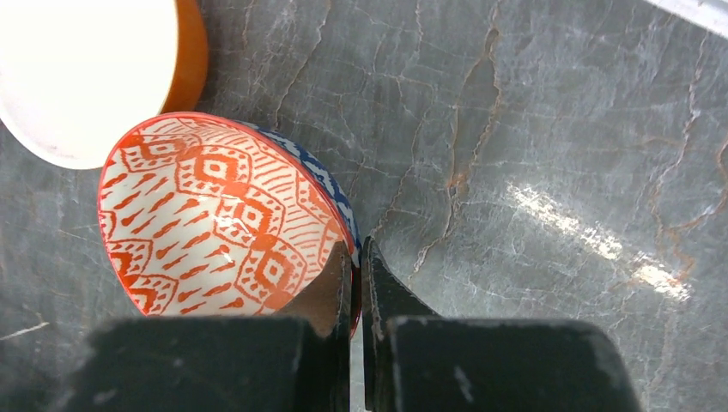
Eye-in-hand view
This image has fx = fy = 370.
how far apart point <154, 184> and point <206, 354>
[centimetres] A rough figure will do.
15 centimetres
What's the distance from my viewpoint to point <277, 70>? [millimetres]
197 millimetres
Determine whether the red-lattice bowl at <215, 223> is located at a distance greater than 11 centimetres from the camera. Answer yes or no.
Yes
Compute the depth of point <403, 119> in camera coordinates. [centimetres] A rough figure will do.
18 centimetres
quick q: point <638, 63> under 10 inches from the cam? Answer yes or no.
Yes
